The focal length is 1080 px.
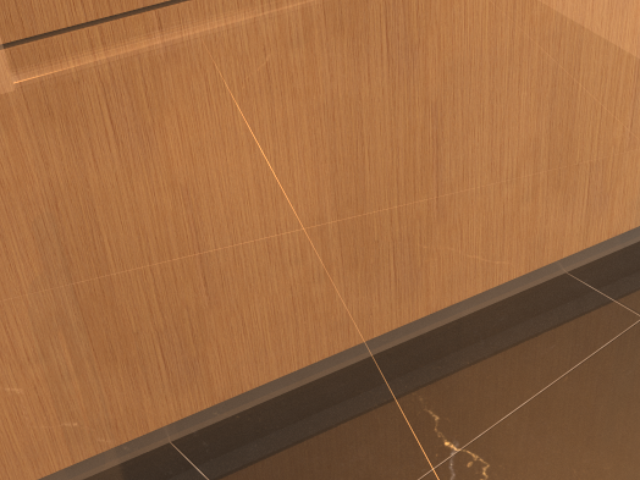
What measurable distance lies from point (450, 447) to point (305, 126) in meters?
0.20

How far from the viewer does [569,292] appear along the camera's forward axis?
0.49m

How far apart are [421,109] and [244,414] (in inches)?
5.4

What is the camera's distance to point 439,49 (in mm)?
378

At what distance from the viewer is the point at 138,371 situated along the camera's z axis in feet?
1.27

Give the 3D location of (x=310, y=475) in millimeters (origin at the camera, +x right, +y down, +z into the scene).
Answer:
(-4, 102, 464)

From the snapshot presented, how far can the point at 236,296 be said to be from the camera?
1.28 feet

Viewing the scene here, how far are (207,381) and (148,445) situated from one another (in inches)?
1.3

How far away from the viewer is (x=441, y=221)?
42 cm

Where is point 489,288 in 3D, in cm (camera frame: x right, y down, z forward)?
(7, 2, 46)

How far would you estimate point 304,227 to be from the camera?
0.39m

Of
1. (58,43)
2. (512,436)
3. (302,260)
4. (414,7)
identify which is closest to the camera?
(58,43)

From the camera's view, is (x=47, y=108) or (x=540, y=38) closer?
(x=47, y=108)

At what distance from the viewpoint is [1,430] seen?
1.22ft

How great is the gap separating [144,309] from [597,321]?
236mm

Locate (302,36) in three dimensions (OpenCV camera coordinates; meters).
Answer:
(-0.01, -0.06, 0.35)

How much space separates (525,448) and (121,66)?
308 mm

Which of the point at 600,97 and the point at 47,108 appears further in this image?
the point at 600,97

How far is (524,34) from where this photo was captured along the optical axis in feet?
1.29

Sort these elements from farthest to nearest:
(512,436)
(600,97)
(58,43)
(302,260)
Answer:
1. (512,436)
2. (600,97)
3. (302,260)
4. (58,43)

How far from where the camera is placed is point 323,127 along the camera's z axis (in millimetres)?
372

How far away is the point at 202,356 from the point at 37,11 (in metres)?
0.14
